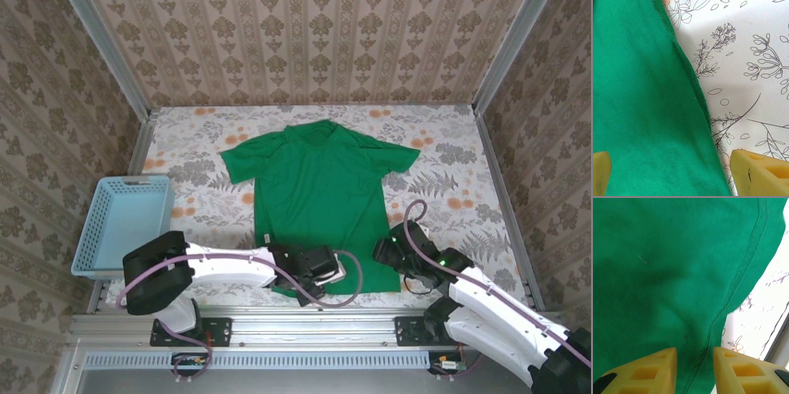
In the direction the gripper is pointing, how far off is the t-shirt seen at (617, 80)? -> 3.1 inches
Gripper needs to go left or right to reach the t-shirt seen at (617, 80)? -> left
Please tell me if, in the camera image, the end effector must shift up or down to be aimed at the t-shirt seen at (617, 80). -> up
